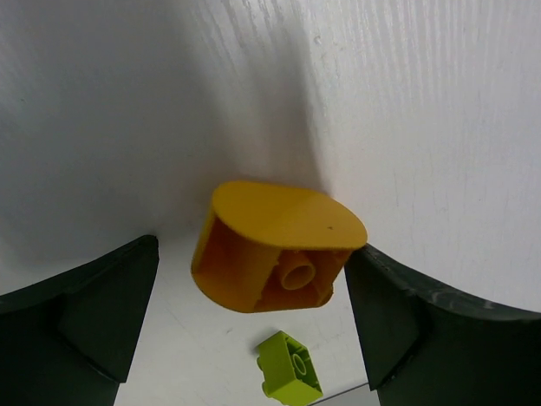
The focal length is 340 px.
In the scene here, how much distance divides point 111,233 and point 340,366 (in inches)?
7.57

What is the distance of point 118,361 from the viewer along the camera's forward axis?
0.11 metres

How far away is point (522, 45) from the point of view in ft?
0.45

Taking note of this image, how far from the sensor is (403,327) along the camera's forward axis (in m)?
0.09

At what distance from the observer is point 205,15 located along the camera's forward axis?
10.7 centimetres

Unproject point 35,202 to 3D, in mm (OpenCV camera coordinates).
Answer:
(-90, 0, 127)

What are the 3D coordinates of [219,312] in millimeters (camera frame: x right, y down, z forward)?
(-28, 60, 186)

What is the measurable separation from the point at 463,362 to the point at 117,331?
9.7 cm

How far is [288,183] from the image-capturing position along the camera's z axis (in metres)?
0.15

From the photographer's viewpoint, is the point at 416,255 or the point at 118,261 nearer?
the point at 118,261

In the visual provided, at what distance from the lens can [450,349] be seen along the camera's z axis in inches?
2.59

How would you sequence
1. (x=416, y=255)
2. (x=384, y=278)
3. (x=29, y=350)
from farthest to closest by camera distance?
(x=416, y=255)
(x=384, y=278)
(x=29, y=350)

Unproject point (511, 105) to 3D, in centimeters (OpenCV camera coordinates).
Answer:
(10.8, -4.3, 15.3)

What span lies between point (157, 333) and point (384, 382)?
0.13m

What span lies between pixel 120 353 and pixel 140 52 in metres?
0.10

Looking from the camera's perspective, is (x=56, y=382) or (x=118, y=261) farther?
(x=118, y=261)

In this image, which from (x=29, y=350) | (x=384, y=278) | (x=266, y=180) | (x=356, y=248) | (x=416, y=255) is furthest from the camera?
(x=416, y=255)

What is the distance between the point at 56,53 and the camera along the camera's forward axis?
0.10m

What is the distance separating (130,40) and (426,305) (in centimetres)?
11.2

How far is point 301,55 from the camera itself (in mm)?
120

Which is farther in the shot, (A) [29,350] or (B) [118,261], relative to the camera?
(B) [118,261]

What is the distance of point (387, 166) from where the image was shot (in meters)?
0.16

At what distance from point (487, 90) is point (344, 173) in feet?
0.23
